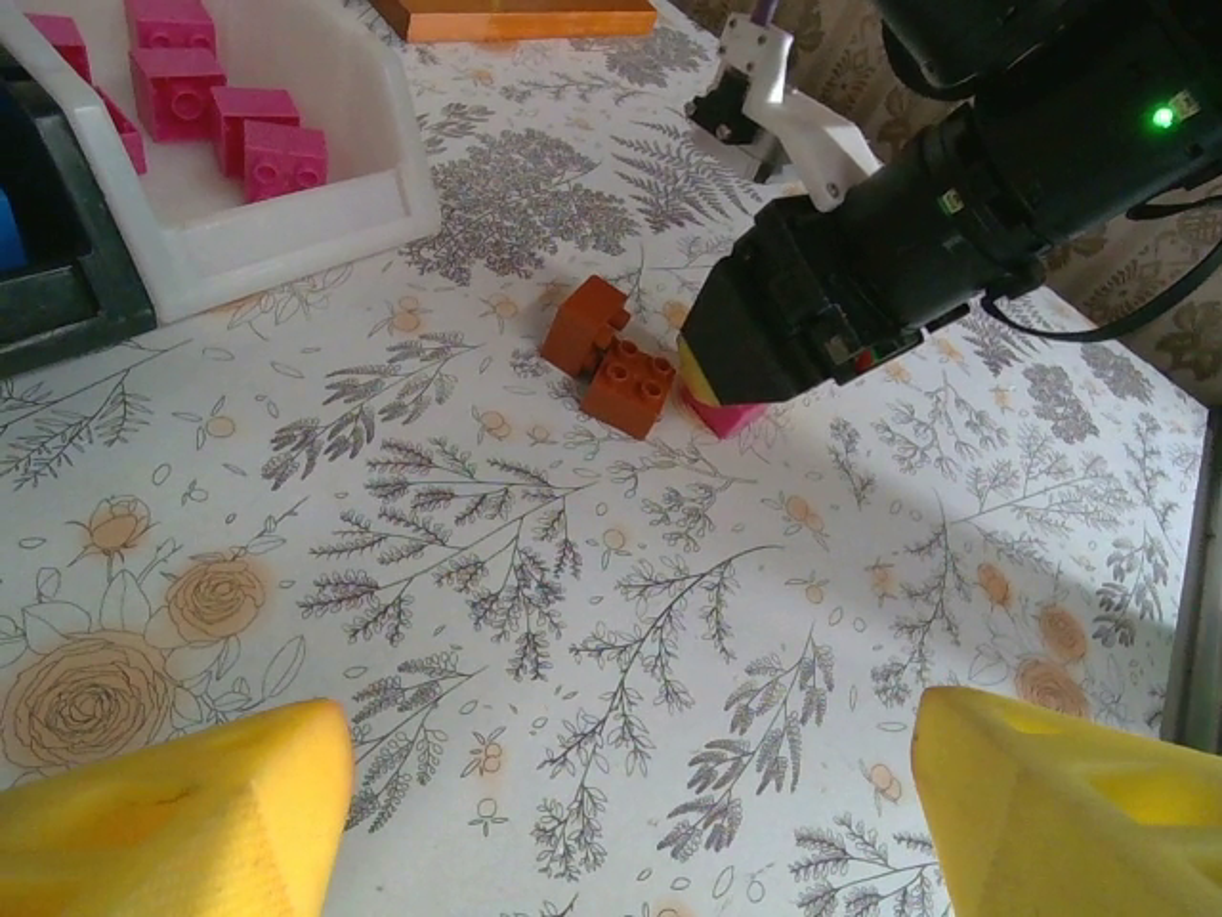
If a cloth were dragged sideways across the view toward the right, which would be the final one it met, the orange-brown brick seen at x=631, y=386 or the pink lego seen at x=172, y=81? Return JSON. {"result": "the orange-brown brick"}
In the picture, is moving to the pink brick seen at x=287, y=157 from the centre a move away from or towards the left edge? Return JSON. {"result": "towards"}
In the camera image, which way should you move to go from the pink brick seen at x=287, y=157 toward the orange-brown brick seen at x=631, y=386, left or right? Return JSON. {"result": "right"}
